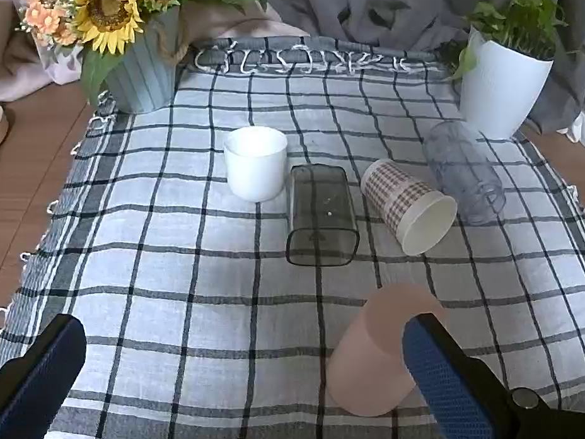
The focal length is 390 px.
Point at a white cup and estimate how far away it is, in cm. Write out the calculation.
Pixel: (253, 150)
Endpoints: (255, 126), (255, 202)
Span in the image = 202 - 126 = 76 px
Actual span ≈ 8.4 cm
Depth = focal length × actual span / span in the image = 390 × 8.4 / 76 = 43.1 cm
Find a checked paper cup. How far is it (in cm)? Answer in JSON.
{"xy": [411, 207], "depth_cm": 34.0}
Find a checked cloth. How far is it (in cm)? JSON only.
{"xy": [201, 383], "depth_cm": 29.3}
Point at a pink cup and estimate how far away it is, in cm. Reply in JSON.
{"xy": [369, 380], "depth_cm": 22.9}
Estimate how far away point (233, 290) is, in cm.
35.4
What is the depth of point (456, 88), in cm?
59.2
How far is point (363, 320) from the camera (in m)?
0.221
